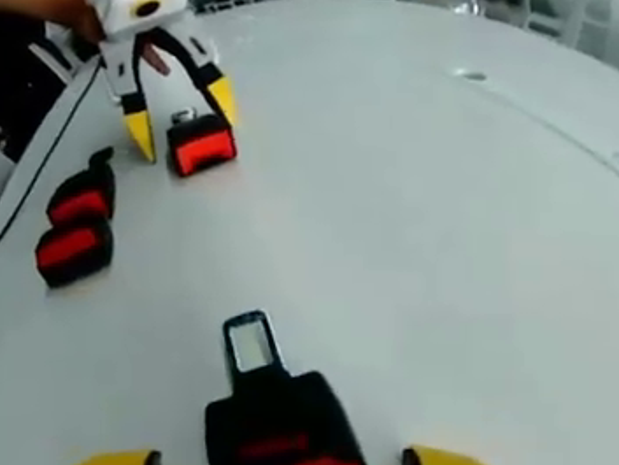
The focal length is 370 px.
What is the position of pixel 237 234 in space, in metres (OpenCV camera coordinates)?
(-0.043, 0.001, 0.222)

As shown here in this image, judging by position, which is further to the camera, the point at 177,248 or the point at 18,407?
the point at 177,248

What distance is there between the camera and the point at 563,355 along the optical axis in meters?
0.140

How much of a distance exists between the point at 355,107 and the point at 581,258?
246 millimetres

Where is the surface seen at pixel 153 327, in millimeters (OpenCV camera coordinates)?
(-80, 47, 174)

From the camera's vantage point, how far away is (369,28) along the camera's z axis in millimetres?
695

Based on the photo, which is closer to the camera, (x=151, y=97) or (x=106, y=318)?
(x=106, y=318)

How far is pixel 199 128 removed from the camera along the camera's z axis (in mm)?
280

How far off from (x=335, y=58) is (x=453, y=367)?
479mm

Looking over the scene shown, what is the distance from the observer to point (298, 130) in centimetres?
32.1

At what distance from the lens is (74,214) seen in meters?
0.231

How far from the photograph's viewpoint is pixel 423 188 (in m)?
0.241

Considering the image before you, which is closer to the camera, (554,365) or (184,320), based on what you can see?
(554,365)

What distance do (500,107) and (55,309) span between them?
0.439m

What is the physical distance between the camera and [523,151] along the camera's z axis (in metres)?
0.276

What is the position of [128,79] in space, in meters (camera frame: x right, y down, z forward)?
(-0.155, -0.143, 0.286)

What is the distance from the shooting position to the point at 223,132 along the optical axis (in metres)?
0.274

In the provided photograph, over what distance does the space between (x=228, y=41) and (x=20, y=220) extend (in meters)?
0.628

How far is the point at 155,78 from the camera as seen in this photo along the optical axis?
23.14 inches

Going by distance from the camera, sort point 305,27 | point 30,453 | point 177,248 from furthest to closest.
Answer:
point 305,27, point 177,248, point 30,453

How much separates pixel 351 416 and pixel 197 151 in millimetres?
219

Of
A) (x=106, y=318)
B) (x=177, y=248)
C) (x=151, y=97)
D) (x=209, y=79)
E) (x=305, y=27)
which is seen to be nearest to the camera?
(x=106, y=318)

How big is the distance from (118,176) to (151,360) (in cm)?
21.2
